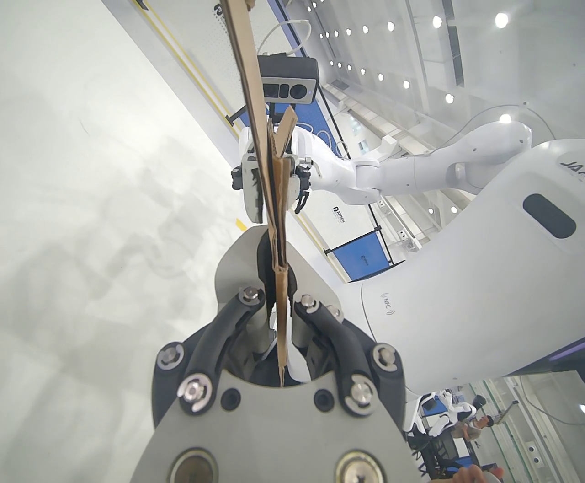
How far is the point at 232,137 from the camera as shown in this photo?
8.780 feet

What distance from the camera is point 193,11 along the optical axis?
6.676 feet

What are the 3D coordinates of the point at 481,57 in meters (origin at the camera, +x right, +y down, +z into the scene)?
(3.511, -3.255, 3.351)

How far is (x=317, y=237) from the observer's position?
3910mm

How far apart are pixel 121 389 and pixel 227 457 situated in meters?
0.21

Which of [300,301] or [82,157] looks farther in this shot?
[82,157]

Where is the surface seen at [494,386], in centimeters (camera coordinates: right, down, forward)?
(479.9, 314.1, 442.4)

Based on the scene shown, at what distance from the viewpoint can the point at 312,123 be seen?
2.69 meters

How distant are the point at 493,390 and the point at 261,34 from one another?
7.62 meters

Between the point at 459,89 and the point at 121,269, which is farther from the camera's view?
the point at 459,89

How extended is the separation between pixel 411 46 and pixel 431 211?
3.71m

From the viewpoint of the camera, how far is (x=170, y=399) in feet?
0.20

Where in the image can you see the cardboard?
(257, 92)

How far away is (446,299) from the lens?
29.4 centimetres

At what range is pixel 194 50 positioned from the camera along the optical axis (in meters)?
2.27

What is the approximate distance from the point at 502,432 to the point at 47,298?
7.15m

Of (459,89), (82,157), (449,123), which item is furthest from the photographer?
(449,123)

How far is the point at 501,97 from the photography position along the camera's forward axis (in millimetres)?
3475
